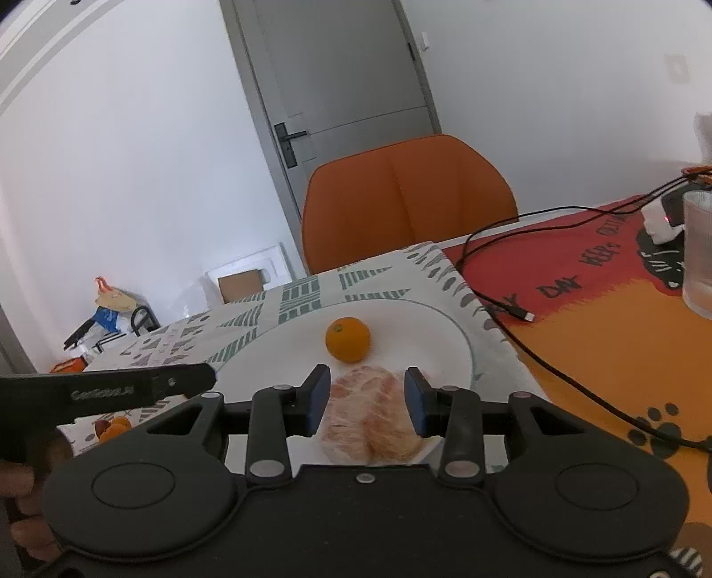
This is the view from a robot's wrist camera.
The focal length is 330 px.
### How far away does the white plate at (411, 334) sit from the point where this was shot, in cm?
25 centimeters.

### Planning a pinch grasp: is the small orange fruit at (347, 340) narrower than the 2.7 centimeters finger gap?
No.

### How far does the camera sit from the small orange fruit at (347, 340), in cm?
26 centimeters.

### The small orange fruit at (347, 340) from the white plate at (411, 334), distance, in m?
0.05 meters.

